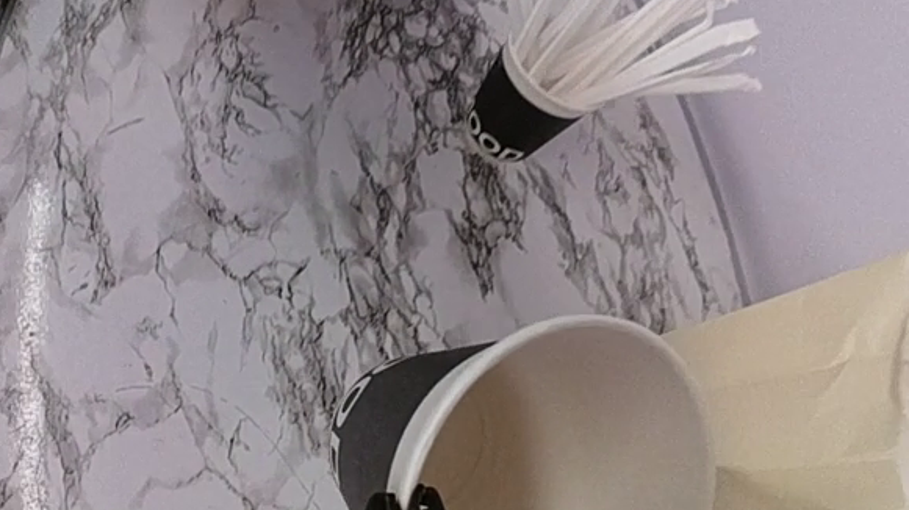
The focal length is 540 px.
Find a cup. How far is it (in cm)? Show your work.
Pixel: (513, 119)
Edge pixels: (481, 85), (543, 145)
Size in the image = √((543 − 481)² + (145 − 85)²) = 86 px
Physical size ≈ 6.6 cm
Depth = focal length × physical size ÷ size in the image = 540 × 6.6 ÷ 86 = 41.4 cm
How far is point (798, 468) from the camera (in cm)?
15.6
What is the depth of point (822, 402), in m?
0.170
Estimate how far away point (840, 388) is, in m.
0.165
